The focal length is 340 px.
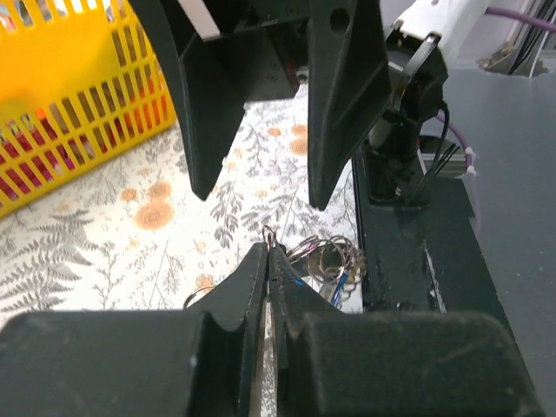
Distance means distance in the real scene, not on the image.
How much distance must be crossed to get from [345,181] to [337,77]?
291 millimetres

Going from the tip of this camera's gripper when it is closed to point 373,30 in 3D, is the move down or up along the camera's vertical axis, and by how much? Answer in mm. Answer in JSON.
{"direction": "up", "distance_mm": 100}

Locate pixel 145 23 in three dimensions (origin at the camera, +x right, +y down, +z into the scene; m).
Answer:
(-0.065, -0.097, 0.174)

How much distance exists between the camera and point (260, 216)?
1.291ft

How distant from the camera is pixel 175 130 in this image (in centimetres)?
51.7

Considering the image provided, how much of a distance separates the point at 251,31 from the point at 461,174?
35.0 cm

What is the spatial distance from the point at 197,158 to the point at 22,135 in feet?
0.979

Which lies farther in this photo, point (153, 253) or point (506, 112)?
point (506, 112)

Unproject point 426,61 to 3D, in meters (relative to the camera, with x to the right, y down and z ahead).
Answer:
(0.152, -0.148, 0.331)

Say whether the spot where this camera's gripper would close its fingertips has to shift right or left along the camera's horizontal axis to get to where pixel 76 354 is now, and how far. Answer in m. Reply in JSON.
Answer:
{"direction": "left", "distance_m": 0.017}

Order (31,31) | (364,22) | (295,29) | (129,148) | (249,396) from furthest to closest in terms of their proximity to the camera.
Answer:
(129,148)
(31,31)
(295,29)
(364,22)
(249,396)

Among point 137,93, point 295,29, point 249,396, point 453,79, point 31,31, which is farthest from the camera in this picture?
point 453,79

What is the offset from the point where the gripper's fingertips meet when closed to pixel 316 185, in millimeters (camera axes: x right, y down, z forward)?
(22, -30, 8)

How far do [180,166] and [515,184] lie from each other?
42.3 centimetres

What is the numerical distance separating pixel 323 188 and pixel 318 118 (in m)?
0.031

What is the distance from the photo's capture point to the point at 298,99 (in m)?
0.563

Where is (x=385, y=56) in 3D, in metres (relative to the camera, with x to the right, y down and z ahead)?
(0.056, -0.076, 0.166)

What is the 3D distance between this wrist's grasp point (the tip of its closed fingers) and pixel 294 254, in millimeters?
202

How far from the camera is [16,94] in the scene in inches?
13.46

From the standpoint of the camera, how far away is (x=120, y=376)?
0.030m

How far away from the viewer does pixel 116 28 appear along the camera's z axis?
0.377 meters

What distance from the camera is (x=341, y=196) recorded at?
1.339ft

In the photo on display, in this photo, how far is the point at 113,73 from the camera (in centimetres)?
40.3

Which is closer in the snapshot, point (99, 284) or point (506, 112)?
point (99, 284)

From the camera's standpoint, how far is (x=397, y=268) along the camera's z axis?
34.0 centimetres

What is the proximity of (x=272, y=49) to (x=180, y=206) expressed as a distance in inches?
10.33

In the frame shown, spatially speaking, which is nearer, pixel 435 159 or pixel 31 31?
pixel 31 31
